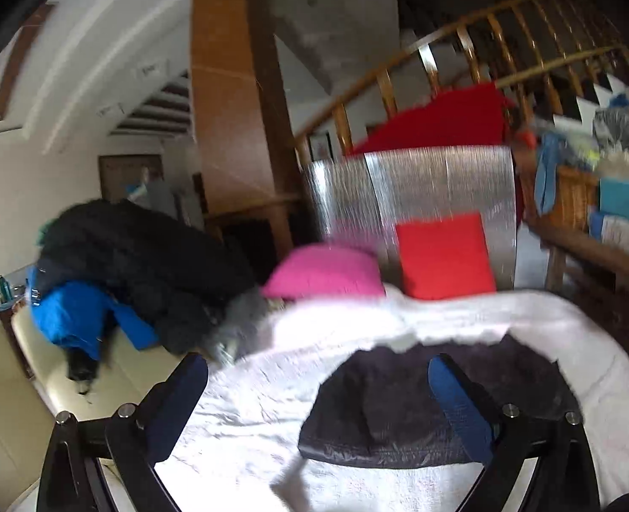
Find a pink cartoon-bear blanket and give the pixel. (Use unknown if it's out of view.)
unknown
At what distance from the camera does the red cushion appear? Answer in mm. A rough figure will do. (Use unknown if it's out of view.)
I'd estimate 1007 mm.
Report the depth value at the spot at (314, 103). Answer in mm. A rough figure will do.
Maybe 4319 mm.
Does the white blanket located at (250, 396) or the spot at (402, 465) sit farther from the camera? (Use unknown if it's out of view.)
The white blanket located at (250, 396) is further away.
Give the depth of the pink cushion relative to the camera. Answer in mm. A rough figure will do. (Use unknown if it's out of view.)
856 mm, roughly.
